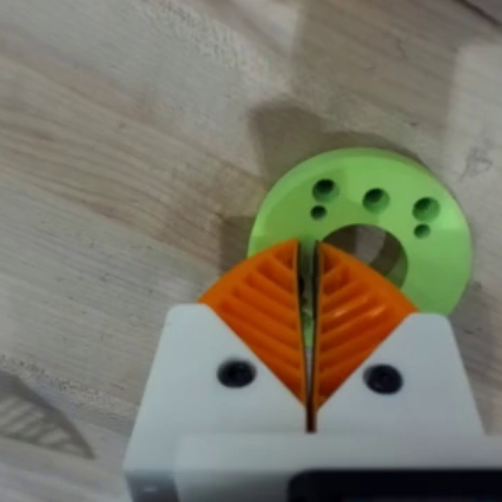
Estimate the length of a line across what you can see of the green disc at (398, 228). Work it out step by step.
Physical span ≈ 8.9 cm
Opposite edges: (272, 189), (472, 252)
Span in pixels = √((472 - 272)² + (252 - 189)²) = 210 px
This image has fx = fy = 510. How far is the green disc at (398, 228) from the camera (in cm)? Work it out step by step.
Distance from the camera = focal length × physical span / span in pixels = 510 × 8.9 / 210 = 21.6 cm
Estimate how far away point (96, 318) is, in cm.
24.0
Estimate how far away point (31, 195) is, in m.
0.22
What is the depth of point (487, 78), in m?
0.20
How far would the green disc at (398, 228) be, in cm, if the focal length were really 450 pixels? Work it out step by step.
Distance from the camera = focal length × physical span / span in pixels = 450 × 8.9 / 210 = 19.1 cm
